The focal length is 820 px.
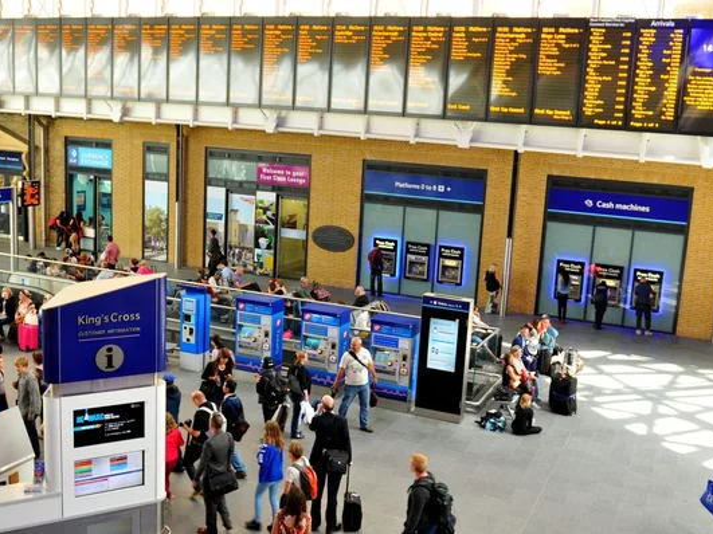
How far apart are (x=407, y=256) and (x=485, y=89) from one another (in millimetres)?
6087

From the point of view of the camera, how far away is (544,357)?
16.0 metres

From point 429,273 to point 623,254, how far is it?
17.1 feet

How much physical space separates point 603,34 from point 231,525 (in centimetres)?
1275

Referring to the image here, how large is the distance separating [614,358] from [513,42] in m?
7.34

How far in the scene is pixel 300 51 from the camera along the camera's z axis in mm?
20324

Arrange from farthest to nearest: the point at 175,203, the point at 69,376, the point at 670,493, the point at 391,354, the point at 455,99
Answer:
the point at 175,203
the point at 455,99
the point at 391,354
the point at 670,493
the point at 69,376

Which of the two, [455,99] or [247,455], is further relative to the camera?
[455,99]

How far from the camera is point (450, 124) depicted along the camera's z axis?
2012 centimetres

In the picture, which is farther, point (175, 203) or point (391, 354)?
point (175, 203)

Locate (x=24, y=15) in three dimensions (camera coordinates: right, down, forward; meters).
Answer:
(-10.58, -8.04, 26.50)

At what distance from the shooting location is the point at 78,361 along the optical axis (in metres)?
7.57

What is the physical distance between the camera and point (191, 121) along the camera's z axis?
75.3ft

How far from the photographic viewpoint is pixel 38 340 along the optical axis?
17099 millimetres

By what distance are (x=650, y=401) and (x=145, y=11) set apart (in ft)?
59.8

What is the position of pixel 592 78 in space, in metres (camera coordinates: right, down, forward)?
(5.00, -3.99, 17.37)

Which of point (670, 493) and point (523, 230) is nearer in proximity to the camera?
point (670, 493)

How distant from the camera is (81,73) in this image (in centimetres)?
2353

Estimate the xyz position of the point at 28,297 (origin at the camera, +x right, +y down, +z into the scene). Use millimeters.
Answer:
(-7083, 653, 17952)

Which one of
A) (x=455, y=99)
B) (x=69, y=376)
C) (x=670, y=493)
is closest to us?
(x=69, y=376)

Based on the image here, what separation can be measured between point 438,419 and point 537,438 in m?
1.71

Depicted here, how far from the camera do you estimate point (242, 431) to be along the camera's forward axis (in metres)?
11.3

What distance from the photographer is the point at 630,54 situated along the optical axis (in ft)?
56.1
